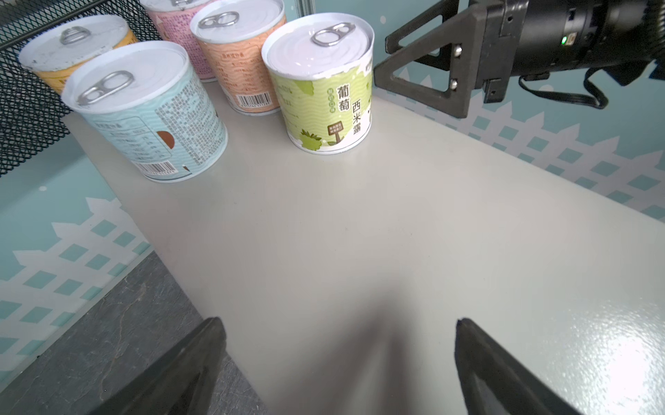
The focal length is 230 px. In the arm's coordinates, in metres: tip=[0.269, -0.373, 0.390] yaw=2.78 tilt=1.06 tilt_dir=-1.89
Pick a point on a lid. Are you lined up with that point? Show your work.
Lid: pixel (88, 36)
Going straight down, the gripper lands at: (340, 341)
Offset right in the picture ~ -0.193 m
Offset up in the picture ~ 0.196 m
Picture right, in the arm's axes = (cos(yaw), sin(yaw)) = (cos(2.78), sin(2.78)) = (-0.935, 0.354)
Picture up, in the arm's axes = (-sin(yaw), cos(yaw)) = (-0.354, -0.935)
Move = offset right * picture right + offset up * picture up = -0.193 * (-0.935, 0.354) + 0.196 * (-0.354, -0.935) = (0.111, -0.252) m
New position = tip + move = (0.269, -0.373) + (0.111, -0.252) = (0.380, -0.625) m
Distance to move = sqrt(0.111**2 + (-0.252)**2) = 0.275 m
Lined up (within 0.02 m)? 0.275 >= 0.02, so no
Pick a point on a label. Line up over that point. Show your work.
Label: pixel (169, 134)
Going straight down, the gripper lands at: (340, 341)
Offset right in the picture ~ -0.110 m
Offset up in the picture ~ 0.111 m
Picture right, in the arm's axes = (cos(yaw), sin(yaw)) = (cos(2.78), sin(2.78)) = (-0.935, 0.354)
Picture up, in the arm's axes = (-sin(yaw), cos(yaw)) = (-0.354, -0.935)
Move = offset right * picture right + offset up * picture up = -0.110 * (-0.935, 0.354) + 0.111 * (-0.354, -0.935) = (0.064, -0.143) m
New position = tip + move = (0.269, -0.373) + (0.064, -0.143) = (0.333, -0.516) m
Distance to move = sqrt(0.064**2 + (-0.143)**2) = 0.157 m
Lined up already (within 0.02 m)? 0.157 >= 0.02, so no
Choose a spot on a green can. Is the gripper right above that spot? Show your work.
Green can: pixel (317, 52)
Going straight down, the gripper lands at: (340, 341)
Offset right in the picture ~ -0.008 m
Offset up in the picture ~ 0.148 m
Picture right, in the arm's axes = (cos(yaw), sin(yaw)) = (cos(2.78), sin(2.78)) = (-0.935, 0.354)
Picture up, in the arm's axes = (-sin(yaw), cos(yaw)) = (-0.354, -0.935)
Move = offset right * picture right + offset up * picture up = -0.008 * (-0.935, 0.354) + 0.148 * (-0.354, -0.935) = (-0.045, -0.141) m
New position = tip + move = (0.269, -0.373) + (-0.045, -0.141) = (0.224, -0.514) m
Distance to move = sqrt((-0.045)**2 + (-0.141)**2) = 0.148 m
Lined up (within 0.02 m)? 0.148 >= 0.02, so no
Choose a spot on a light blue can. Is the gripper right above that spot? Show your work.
Light blue can: pixel (137, 92)
Going straight down, the gripper lands at: (340, 341)
Offset right in the picture ~ -0.117 m
Offset up in the picture ~ 0.119 m
Picture right, in the arm's axes = (cos(yaw), sin(yaw)) = (cos(2.78), sin(2.78)) = (-0.935, 0.354)
Picture up, in the arm's axes = (-sin(yaw), cos(yaw)) = (-0.354, -0.935)
Move = offset right * picture right + offset up * picture up = -0.117 * (-0.935, 0.354) + 0.119 * (-0.354, -0.935) = (0.067, -0.153) m
New position = tip + move = (0.269, -0.373) + (0.067, -0.153) = (0.336, -0.526) m
Distance to move = sqrt(0.067**2 + (-0.153)**2) = 0.167 m
Lined up (within 0.02 m)? 0.167 >= 0.02, so no
